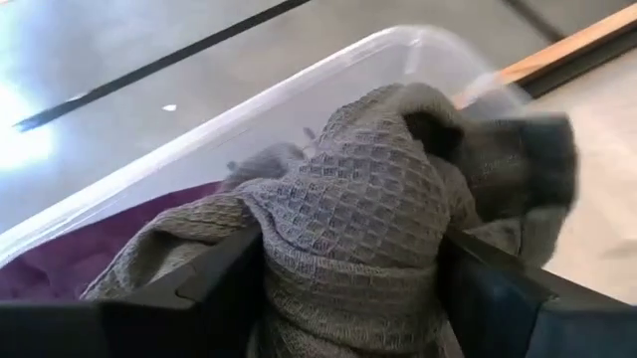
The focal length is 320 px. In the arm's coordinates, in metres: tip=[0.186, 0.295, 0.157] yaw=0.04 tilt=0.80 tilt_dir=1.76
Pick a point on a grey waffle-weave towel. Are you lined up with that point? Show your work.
Grey waffle-weave towel: pixel (368, 209)
Spot straight below the gripper: (350, 238)
Gap right in the image ≈ 0.007 m
Gap up in the image ≈ -0.001 m
Image right, in the arm's axes = (cos(yaw), sin(yaw)) = (cos(0.04), sin(0.04)) = (0.999, 0.040)
Image up, in the arm's axes = (-sin(yaw), cos(yaw)) = (-0.040, 0.999)
Move = gap right × image right + gap up × image up = 0.007 × (0.999, 0.040) + (-0.001) × (-0.040, 0.999) = (0.007, -0.001) m
New position = tip + move = (0.186, 0.295) + (0.007, -0.001) = (0.193, 0.294) m
Length of the move = √(0.007² + (-0.001)²) = 0.007 m
Lined up (within 0.02 m)? 0.007 < 0.02, so yes
